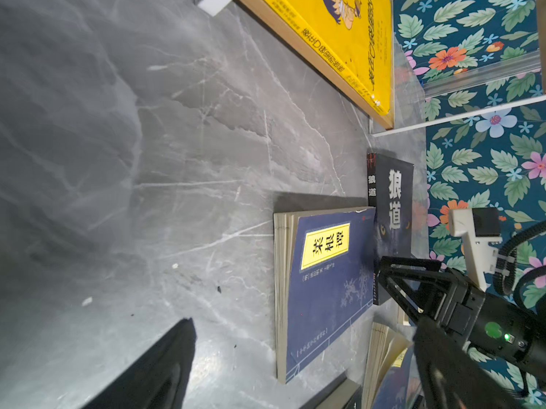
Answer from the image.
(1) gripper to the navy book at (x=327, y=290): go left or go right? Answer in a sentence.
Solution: In the photo, the navy book at (x=327, y=290) is found to the right of the gripper.
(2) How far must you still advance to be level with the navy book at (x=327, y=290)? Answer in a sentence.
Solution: The gripper's remaining advance to be level with the navy book at (x=327, y=290) is 12.0 cm.
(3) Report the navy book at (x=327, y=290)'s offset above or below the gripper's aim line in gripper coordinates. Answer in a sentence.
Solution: The gripper's vertical error to the navy book at (x=327, y=290), expressed in its own frame, is 10.5 cm down.
